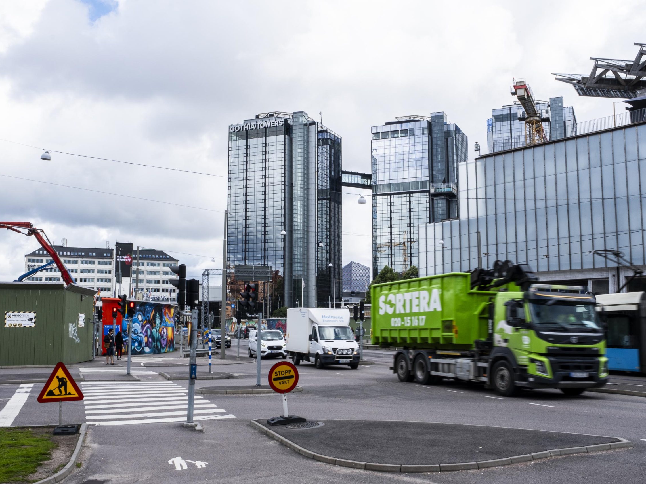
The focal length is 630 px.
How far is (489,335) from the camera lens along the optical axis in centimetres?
1787

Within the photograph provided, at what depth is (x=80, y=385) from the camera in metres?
19.9

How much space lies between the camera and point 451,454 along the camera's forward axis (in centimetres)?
858

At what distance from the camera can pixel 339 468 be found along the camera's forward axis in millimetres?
8187

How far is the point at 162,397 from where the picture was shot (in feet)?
54.9

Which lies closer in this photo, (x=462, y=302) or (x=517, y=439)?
(x=517, y=439)

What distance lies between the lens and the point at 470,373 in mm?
18244

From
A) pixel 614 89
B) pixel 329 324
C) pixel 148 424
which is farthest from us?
pixel 614 89

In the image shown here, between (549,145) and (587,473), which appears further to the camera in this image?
(549,145)

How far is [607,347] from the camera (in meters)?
24.6

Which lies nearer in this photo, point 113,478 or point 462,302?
point 113,478

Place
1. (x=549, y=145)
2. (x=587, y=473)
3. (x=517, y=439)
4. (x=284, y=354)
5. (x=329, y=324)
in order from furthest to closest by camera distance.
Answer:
(x=549, y=145) → (x=284, y=354) → (x=329, y=324) → (x=517, y=439) → (x=587, y=473)

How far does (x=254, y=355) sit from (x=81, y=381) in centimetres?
1882

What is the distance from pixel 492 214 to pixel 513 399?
43.3 metres

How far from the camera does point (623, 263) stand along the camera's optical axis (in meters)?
45.9

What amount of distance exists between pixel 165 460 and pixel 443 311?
38.8 ft

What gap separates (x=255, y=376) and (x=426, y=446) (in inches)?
628

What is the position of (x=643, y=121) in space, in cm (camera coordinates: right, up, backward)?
(2296, 864, -4478)

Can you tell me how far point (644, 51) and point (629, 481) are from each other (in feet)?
194

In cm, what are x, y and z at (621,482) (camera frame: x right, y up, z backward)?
(339, -273, -710)

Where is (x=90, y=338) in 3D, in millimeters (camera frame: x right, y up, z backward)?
(-12433, -5169, -33392)

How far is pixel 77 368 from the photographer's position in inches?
1088

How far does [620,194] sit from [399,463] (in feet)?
145
